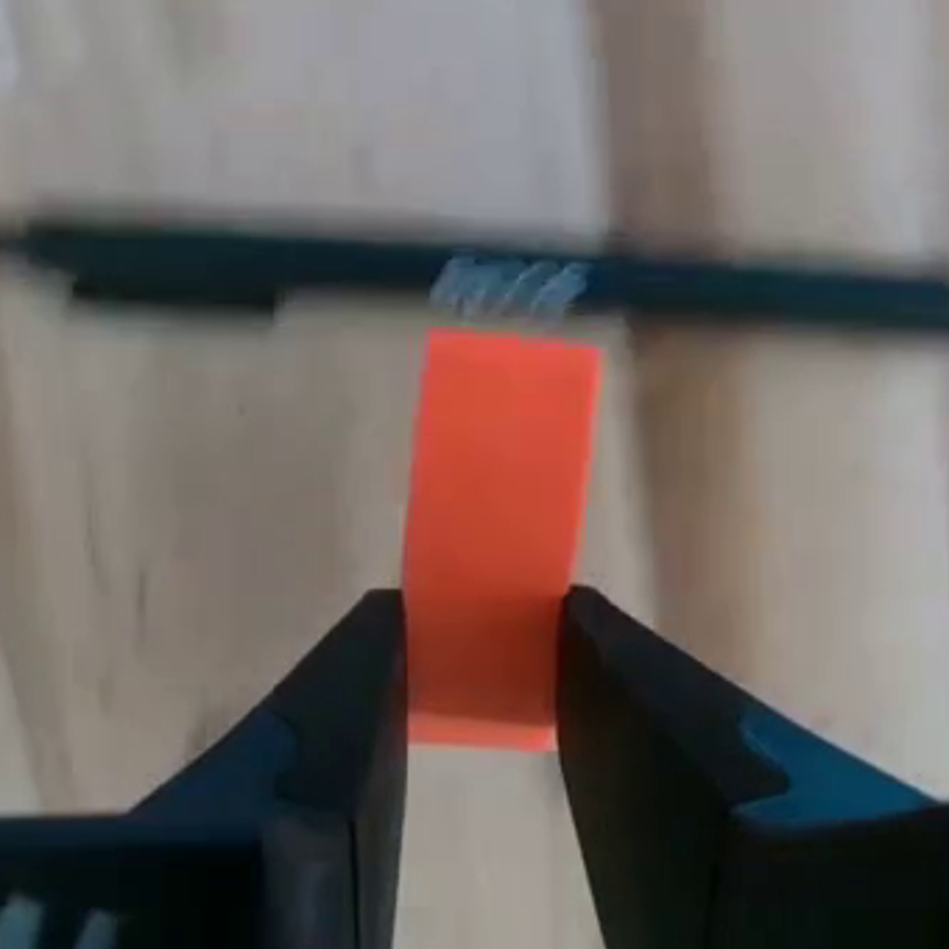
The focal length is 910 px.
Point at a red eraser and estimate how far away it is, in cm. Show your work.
Position in the image: (503, 501)
Opposite edges: (471, 746), (516, 339)
Size in the image = √((516 − 471)² + (746 − 339)²) = 409 px
Actual size ≈ 4.4 cm
Distance = focal length × actual size / size in the image = 910 × 4.4 / 409 = 9.8 cm
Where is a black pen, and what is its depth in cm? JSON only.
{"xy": [470, 272], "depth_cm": 12.5}
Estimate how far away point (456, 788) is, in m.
0.136
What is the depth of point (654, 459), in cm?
12.9
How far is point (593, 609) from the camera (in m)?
0.099
